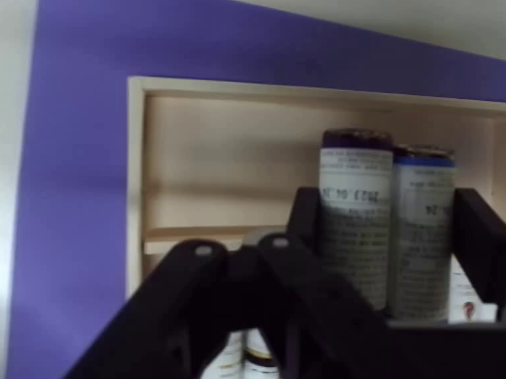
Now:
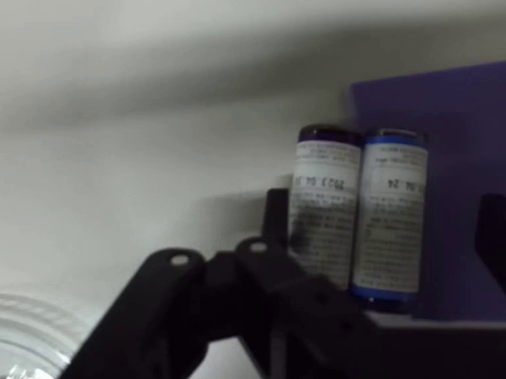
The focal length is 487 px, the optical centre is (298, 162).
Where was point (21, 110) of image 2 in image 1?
out of view
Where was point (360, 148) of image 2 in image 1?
moved
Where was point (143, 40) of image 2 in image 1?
out of view
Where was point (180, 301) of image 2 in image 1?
on the gripper
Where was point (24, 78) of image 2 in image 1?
out of view
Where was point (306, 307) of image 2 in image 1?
on the gripper
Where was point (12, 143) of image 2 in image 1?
out of view
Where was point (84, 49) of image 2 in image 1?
out of view
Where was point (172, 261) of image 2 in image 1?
on the gripper
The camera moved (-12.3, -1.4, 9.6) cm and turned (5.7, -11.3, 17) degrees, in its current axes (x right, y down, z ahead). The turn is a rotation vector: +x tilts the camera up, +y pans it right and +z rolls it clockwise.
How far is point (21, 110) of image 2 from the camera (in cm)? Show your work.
Same point in image 1: out of view, so can't triangulate
Depth by eye ≈ 18.0 cm
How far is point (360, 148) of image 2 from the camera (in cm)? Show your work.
Same point in image 1: it moved, so can't triangulate
Depth by eye ≈ 17.4 cm
